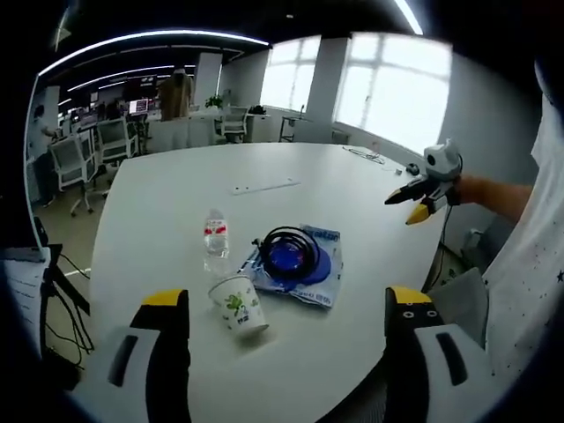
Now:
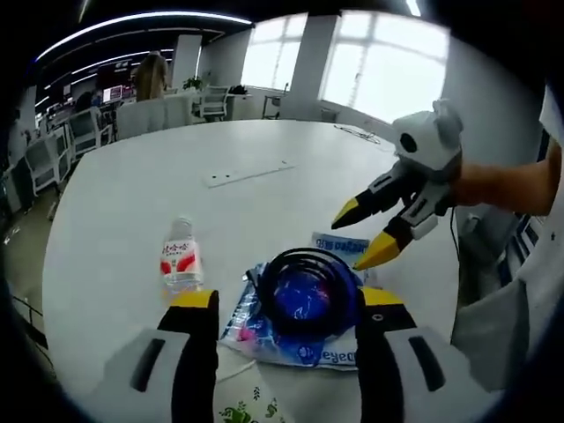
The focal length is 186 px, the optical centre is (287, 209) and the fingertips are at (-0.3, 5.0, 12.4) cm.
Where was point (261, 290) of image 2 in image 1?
[262, 250]
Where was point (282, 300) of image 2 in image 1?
[273, 257]
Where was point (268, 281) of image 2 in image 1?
[266, 246]
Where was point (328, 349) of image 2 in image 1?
[298, 289]
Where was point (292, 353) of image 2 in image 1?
[274, 285]
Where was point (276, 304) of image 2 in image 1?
[270, 259]
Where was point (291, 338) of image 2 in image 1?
[275, 278]
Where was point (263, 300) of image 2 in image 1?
[263, 256]
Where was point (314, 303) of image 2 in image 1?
[292, 260]
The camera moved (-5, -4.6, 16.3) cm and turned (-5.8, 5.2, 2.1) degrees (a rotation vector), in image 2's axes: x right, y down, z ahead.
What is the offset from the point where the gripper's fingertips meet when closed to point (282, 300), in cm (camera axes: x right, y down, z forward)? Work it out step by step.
Same point in image 1: (273, 257)
Lens distortion: too large to triangulate
Estimated depth ~ 20.0 cm
Right of the camera ~ -0.6 cm
Down from the camera ~ 10.7 cm
From the fingertips = (right, down, depth) - fingertips = (-0.6, 10.7, 20.0) - (-0.3, 5.0, 12.4) = (-0.3, 5.7, 7.6) cm
Between the fingers? no
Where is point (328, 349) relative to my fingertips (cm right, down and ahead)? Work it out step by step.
Same point in image 1: (298, 289)
Lens distortion: too large to triangulate
Estimated depth ~ 16.0 cm
Right of the camera ~ 4.6 cm
Down from the camera ~ 15.5 cm
From the fingertips = (right, down, depth) - fingertips = (4.6, 15.5, 16.0) - (-0.3, 5.0, 12.4) = (4.9, 10.5, 3.6) cm
Between the fingers? no
